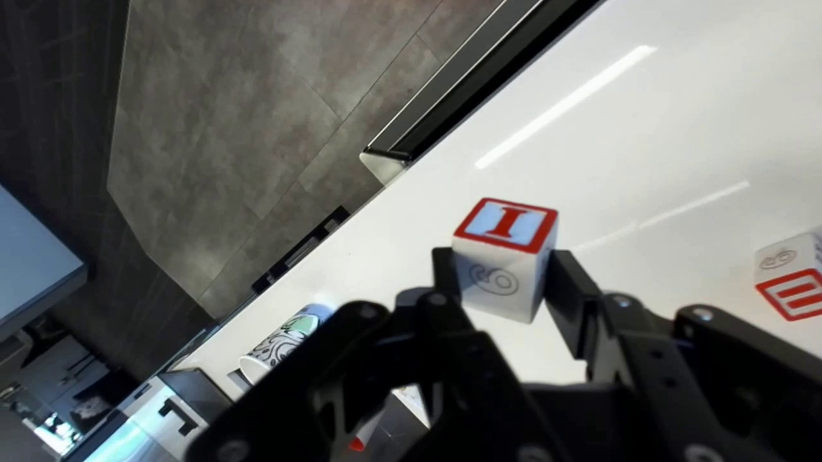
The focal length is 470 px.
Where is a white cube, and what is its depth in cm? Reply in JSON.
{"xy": [503, 242], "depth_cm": 15.7}
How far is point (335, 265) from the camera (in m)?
0.52
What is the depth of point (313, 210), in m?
1.98
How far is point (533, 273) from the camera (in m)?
0.15
